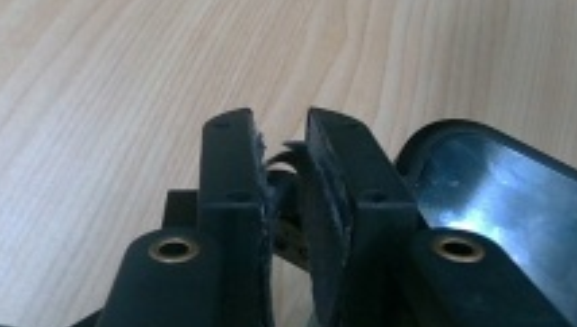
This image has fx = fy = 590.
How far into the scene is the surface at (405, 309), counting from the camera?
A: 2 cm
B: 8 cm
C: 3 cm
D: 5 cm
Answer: B
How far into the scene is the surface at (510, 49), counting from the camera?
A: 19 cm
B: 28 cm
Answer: B
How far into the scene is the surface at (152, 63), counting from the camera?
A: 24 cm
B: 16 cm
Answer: A
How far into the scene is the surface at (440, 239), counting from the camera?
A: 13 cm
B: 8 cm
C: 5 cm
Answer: B
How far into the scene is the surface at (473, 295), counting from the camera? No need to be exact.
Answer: 7 cm.
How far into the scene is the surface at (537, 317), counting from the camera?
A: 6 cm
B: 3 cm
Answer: A
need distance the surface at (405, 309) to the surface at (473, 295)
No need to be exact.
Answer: 1 cm.
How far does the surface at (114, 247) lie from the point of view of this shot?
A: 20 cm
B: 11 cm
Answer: A
